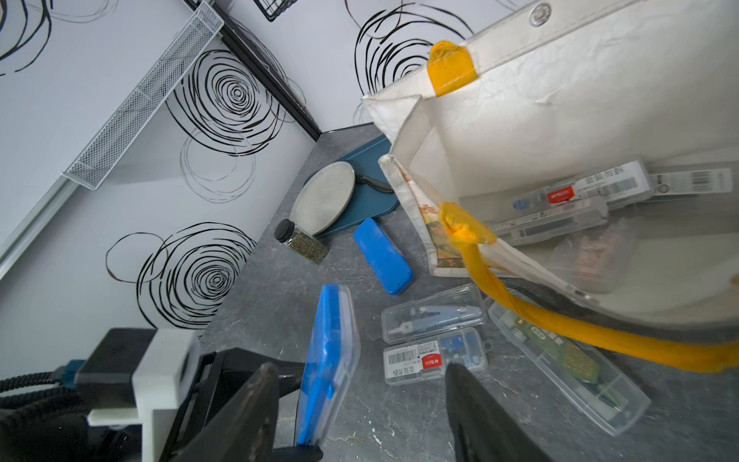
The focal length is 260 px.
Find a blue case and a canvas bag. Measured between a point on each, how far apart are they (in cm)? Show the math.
Blue case: at (388, 263), depth ≈ 41.5 cm
Canvas bag: at (601, 87), depth ≈ 20.0 cm
Difference in the image plane ≈ 21.1 cm
Depth difference = 41.5 - 20.0 = 21.5 cm
Distance = √(difference in the image plane² + depth difference²) = √(21.1² + 21.5²) = 30.1 cm
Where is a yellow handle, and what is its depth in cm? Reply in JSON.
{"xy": [463, 222], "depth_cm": 15.7}
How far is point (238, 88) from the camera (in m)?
0.73
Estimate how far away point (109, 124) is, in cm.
53.7
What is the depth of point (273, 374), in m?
0.09
